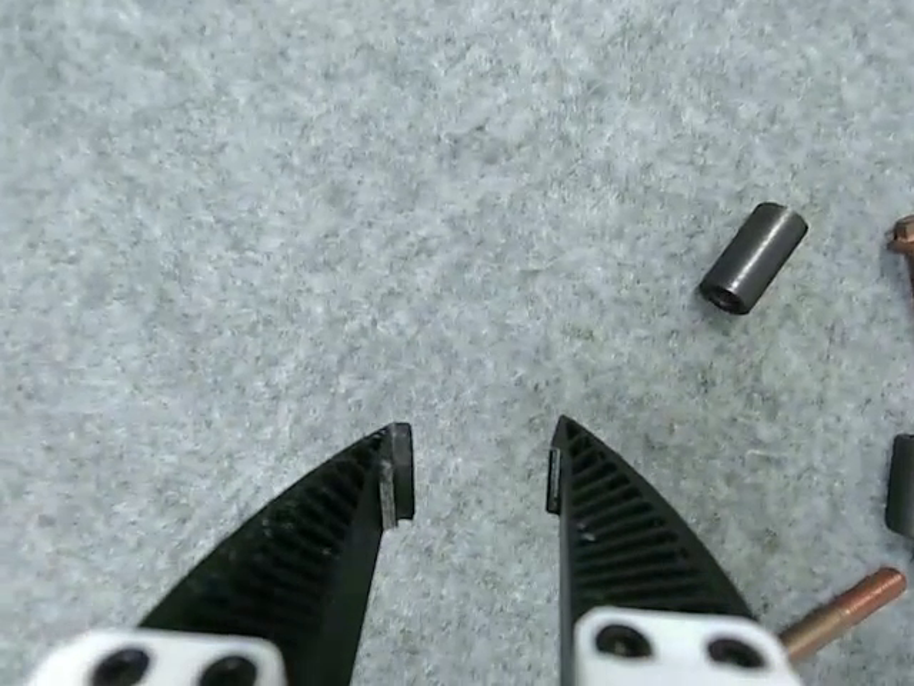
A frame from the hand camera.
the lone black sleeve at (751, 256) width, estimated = 1.6 centimeters
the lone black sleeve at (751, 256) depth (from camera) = 18.8 centimeters
